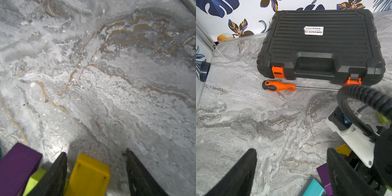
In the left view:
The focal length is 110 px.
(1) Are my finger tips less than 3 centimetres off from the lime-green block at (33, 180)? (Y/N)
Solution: N.
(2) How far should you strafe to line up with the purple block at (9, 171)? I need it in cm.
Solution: Left by 6.8 centimetres.
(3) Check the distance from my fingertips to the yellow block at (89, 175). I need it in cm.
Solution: Around 1.6 centimetres.
